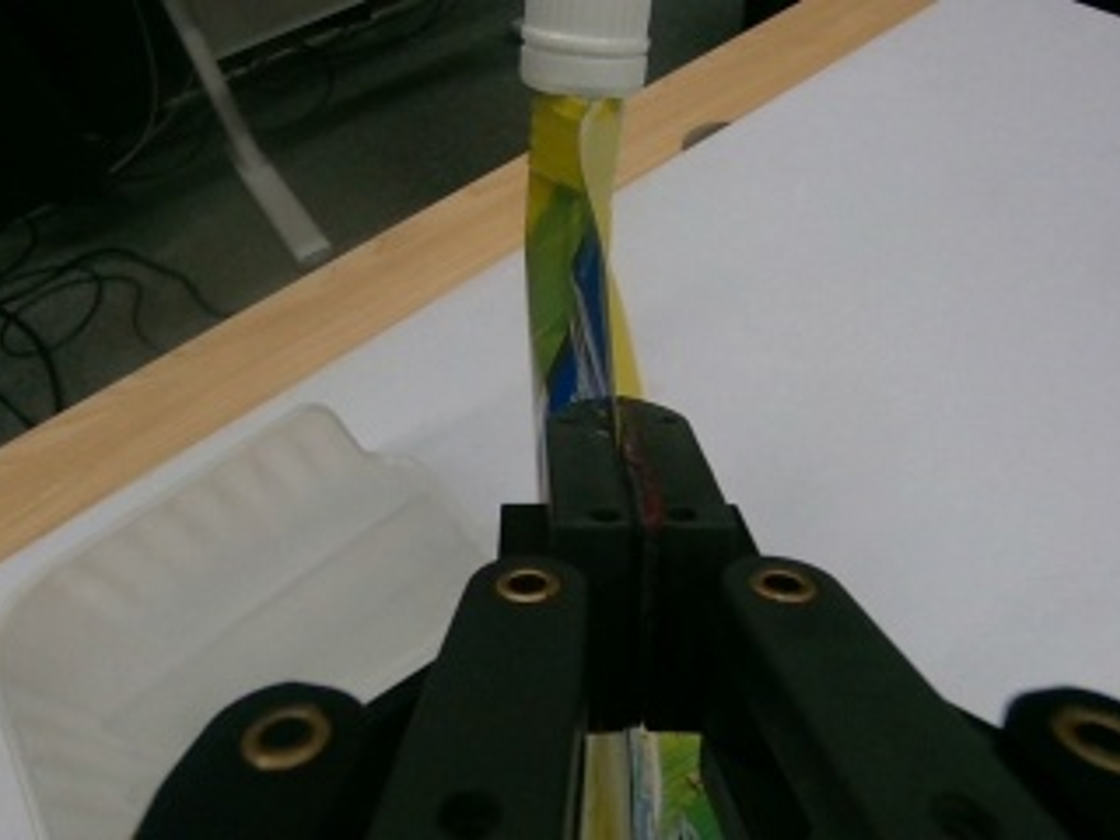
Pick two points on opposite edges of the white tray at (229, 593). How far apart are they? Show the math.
Real size: about 16.4 cm
Opposite edges: (8, 747), (443, 486)
Apparent size = sqrt((443 - 8)^2 + (747 - 486)^2) = 507 px
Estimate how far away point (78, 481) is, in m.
0.395
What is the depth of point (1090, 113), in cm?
42.8
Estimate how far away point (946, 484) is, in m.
0.311
